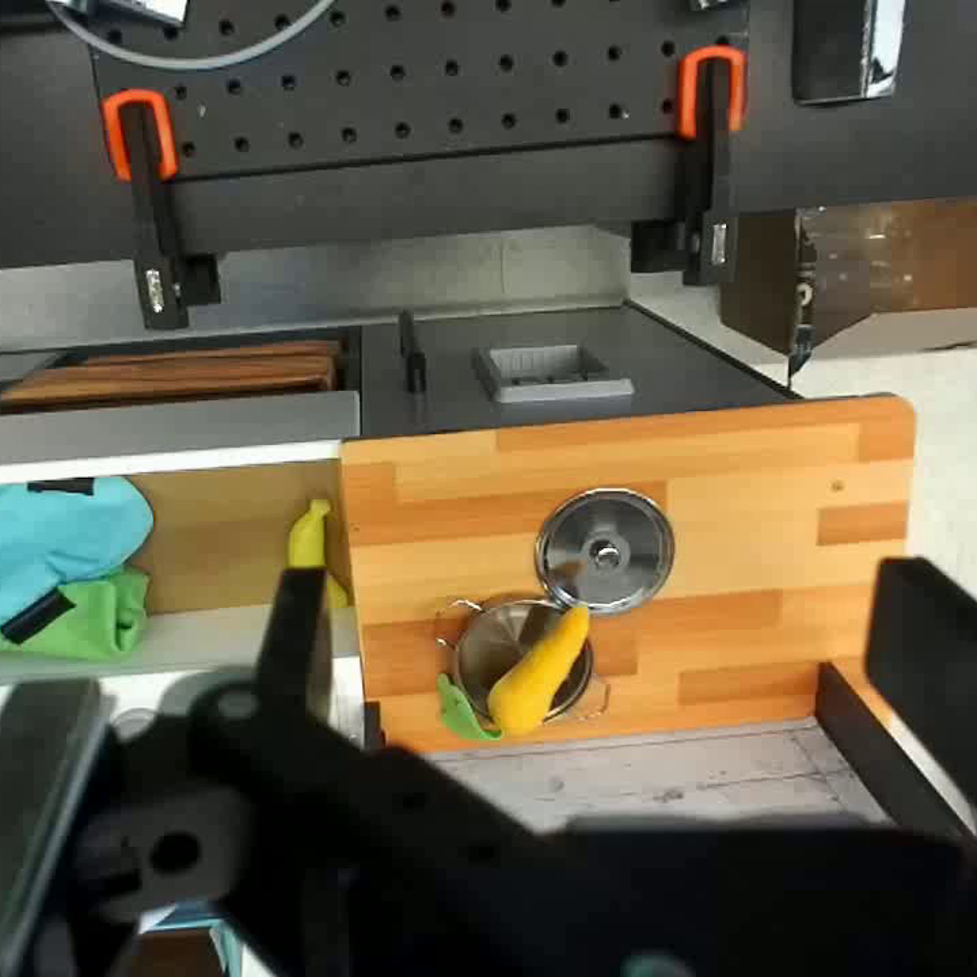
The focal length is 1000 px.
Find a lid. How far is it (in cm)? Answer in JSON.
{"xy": [607, 544], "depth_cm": 68.6}
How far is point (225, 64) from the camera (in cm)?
48.7
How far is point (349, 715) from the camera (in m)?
0.726
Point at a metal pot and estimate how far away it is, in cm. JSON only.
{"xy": [493, 646], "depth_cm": 69.7}
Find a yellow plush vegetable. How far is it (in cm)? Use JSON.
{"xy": [523, 694], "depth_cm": 66.1}
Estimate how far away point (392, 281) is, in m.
1.183
